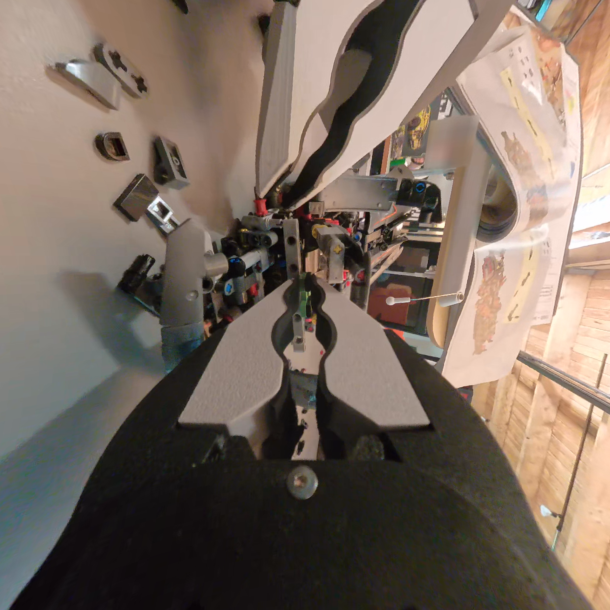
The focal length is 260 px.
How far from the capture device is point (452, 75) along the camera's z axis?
11.2 centimetres

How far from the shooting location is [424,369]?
79 millimetres

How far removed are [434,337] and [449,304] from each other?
0.159 feet

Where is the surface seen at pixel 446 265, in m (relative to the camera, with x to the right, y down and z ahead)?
(0.181, -0.051, 0.326)

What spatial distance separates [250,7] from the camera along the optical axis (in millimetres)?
136

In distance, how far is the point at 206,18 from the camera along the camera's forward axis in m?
0.110

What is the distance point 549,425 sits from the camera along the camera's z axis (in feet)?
12.509

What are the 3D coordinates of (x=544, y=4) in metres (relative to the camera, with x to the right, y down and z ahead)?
(3.781, -4.750, 4.043)

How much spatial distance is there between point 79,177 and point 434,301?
1.156 feet

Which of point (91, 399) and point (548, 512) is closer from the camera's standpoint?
point (91, 399)

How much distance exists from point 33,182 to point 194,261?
43 millimetres

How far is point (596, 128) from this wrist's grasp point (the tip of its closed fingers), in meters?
5.615

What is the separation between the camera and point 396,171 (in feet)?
0.880

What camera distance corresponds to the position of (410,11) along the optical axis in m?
0.092

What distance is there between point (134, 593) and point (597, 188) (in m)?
5.115

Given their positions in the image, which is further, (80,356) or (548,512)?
(548,512)

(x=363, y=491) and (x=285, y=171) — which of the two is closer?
(x=363, y=491)

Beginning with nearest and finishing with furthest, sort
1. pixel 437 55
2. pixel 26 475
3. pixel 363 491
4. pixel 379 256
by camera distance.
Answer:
1. pixel 363 491
2. pixel 26 475
3. pixel 437 55
4. pixel 379 256

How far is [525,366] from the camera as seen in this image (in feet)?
14.584

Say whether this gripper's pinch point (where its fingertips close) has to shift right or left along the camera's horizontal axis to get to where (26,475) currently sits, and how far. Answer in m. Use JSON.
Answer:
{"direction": "left", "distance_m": 0.083}

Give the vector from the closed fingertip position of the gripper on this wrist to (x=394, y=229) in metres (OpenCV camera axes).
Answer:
(0.094, -0.065, 0.118)

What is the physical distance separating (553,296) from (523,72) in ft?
1.182

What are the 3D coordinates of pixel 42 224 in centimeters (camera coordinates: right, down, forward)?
(-7.2, -2.2, 7.0)

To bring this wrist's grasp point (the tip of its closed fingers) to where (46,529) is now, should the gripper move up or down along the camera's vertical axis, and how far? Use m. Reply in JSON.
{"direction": "down", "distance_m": 0.087}

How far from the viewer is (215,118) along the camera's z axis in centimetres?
12.4

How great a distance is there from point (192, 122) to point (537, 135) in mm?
396

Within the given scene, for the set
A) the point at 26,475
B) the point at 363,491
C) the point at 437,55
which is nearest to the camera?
the point at 363,491
